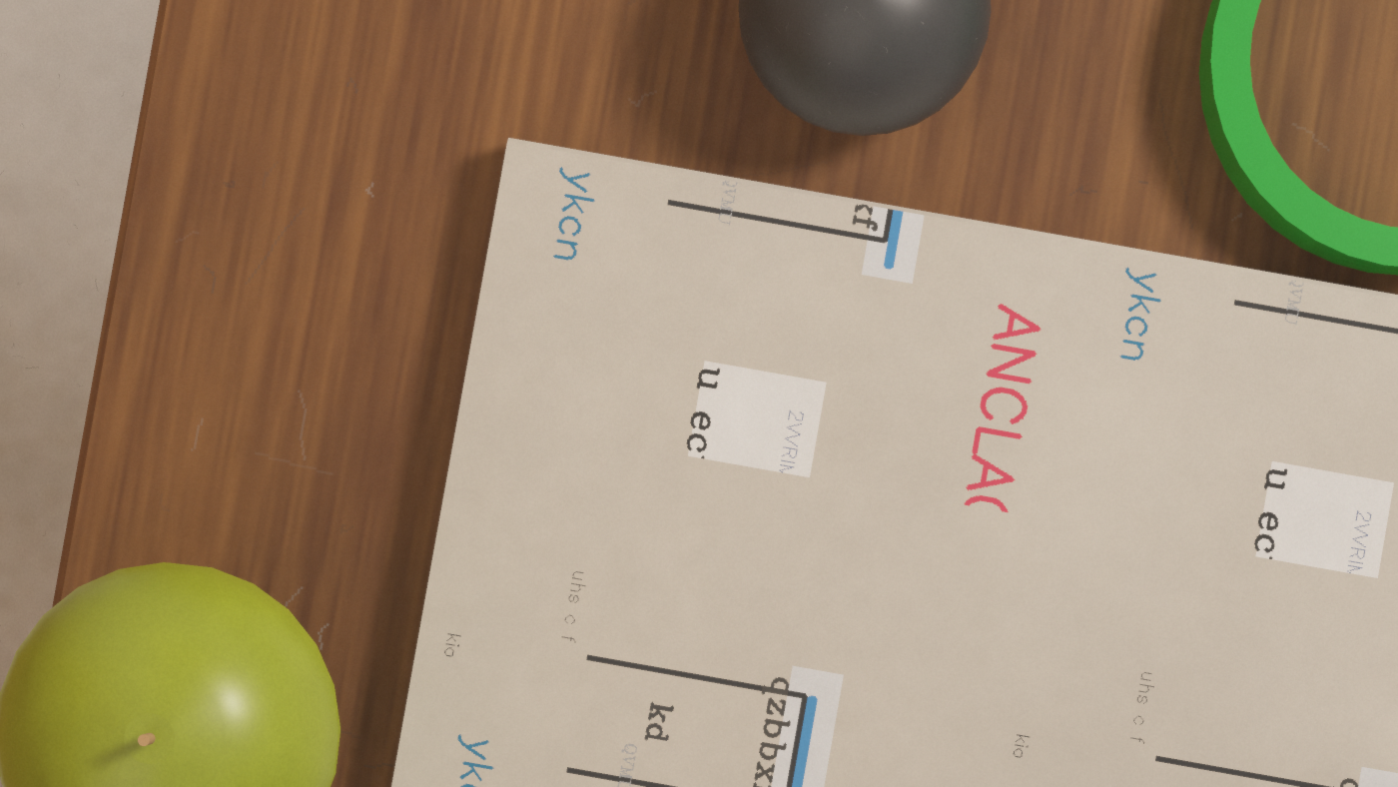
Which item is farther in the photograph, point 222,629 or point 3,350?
point 3,350

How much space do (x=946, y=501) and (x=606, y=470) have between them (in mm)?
77

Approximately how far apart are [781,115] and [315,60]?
4.27 inches

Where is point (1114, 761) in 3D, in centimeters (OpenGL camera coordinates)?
(9.4, -8.3, -101.8)

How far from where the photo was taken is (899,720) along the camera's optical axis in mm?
1018

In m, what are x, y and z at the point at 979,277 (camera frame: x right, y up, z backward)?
(0.064, 0.026, -1.022)

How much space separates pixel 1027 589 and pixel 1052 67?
0.122 meters

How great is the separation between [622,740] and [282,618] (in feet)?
0.277

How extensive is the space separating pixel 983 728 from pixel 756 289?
0.367 feet

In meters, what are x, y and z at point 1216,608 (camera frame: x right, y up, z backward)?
(0.117, -0.049, -1.019)

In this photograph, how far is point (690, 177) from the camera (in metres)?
1.023

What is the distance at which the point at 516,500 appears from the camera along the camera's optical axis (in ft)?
3.347

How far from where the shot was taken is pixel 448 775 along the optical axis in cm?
101.7

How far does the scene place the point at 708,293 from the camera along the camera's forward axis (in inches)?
40.24

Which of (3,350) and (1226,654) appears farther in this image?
(3,350)

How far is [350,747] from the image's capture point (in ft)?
3.392

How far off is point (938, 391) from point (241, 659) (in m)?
0.171

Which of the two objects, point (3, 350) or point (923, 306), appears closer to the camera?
point (923, 306)

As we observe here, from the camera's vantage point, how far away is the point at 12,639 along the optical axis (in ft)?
5.584

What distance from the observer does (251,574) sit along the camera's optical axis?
1.035 meters

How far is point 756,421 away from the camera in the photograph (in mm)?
1021
